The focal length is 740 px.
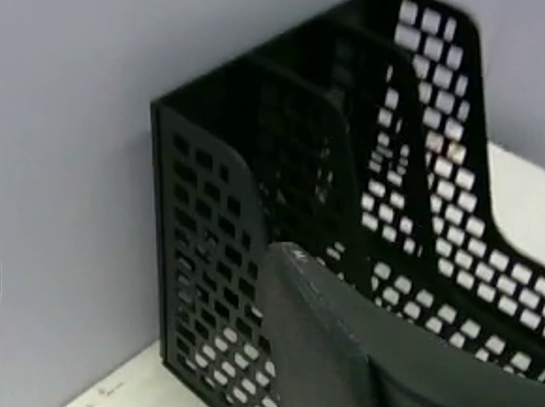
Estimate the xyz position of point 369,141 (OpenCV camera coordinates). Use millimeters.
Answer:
(73, -49, 589)

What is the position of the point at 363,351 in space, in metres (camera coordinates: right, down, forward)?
(0.011, 0.018, 0.091)

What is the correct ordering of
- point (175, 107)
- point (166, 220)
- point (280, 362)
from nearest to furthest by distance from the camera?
1. point (280, 362)
2. point (175, 107)
3. point (166, 220)

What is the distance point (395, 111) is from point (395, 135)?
0.021 metres

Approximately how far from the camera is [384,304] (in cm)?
69.9

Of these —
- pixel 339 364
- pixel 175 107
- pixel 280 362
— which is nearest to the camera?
pixel 339 364

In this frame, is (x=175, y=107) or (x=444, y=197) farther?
(x=444, y=197)

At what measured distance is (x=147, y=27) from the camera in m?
0.447

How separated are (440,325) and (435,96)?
0.206 metres

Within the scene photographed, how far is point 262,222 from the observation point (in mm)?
430

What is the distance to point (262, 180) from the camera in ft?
1.825

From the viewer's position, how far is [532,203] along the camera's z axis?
82.2 centimetres

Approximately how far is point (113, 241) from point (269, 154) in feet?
0.425

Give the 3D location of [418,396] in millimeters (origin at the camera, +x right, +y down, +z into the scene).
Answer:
(13, 18, 71)

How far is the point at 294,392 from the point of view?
0.410 ft

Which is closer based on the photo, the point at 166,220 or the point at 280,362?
the point at 280,362

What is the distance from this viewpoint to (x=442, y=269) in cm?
71.0

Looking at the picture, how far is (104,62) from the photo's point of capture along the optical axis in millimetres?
434

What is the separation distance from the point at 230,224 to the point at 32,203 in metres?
0.125

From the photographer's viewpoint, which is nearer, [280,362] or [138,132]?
[280,362]

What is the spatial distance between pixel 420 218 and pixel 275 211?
0.110 metres

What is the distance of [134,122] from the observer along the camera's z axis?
483 millimetres

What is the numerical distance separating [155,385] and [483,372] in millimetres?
556
